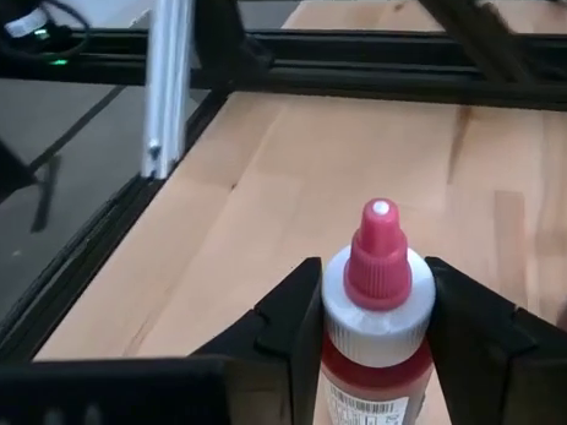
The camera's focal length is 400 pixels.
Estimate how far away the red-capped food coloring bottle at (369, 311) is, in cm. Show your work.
Real size ≈ 2.2 cm
Edges: (326, 311), (430, 311)
Size in pixels = 430 − 326 = 104 px
Depth = focal length × real size ÷ size in pixels = 400 × 2.2 ÷ 104 = 8.5 cm
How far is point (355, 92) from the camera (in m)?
0.325
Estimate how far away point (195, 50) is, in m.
0.316
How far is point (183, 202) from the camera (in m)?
0.271
